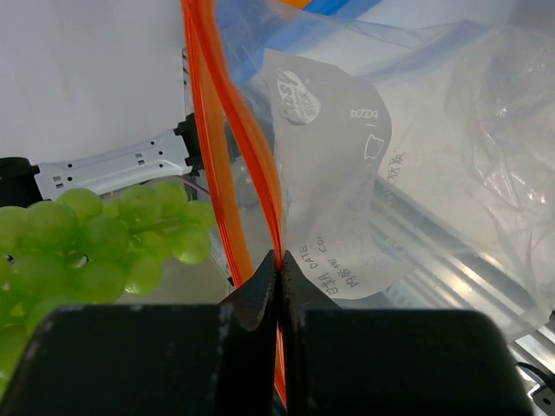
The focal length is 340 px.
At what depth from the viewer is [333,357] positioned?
1.13 inches

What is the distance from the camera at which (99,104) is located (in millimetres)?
707

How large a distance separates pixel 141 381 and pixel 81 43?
759mm

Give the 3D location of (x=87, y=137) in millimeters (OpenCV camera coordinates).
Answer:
(-415, -147, 736)

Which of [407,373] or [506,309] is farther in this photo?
[506,309]

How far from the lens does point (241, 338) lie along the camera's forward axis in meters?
0.041

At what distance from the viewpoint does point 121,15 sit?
2.075 feet

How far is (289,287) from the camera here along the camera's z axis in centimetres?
9.1

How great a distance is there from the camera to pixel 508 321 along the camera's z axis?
0.342 meters

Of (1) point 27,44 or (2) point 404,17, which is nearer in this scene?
(2) point 404,17

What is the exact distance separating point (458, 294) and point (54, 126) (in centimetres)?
78.2

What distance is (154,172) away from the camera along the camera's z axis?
1.578 ft

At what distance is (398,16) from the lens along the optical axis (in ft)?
1.082

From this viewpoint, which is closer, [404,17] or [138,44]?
[404,17]

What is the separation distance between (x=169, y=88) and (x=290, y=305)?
2.641 ft

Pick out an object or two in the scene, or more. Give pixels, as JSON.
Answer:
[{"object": "clear bag", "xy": [417, 173]}]

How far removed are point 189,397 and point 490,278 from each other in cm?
40.4

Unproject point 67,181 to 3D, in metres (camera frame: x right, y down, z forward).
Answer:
(-0.273, -0.029, 0.436)
